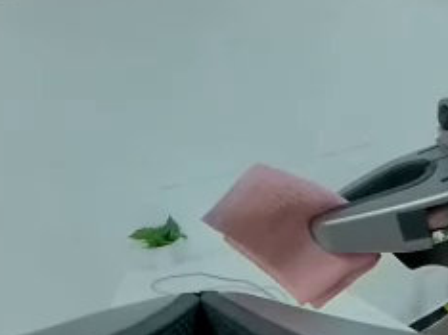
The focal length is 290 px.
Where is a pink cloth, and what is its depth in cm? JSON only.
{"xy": [270, 207], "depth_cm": 20.1}
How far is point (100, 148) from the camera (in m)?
1.182
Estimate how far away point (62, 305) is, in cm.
111.4
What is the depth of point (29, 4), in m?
1.208
